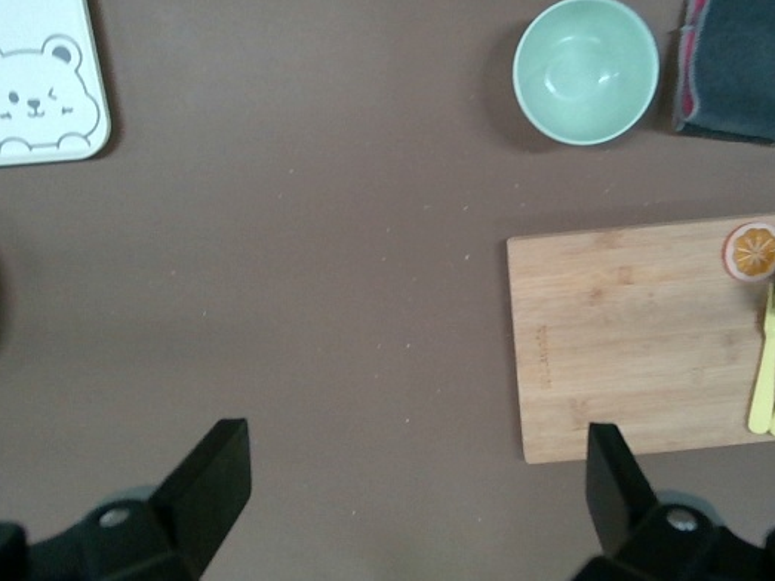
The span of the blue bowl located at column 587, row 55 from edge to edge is 12.1 centimeters.
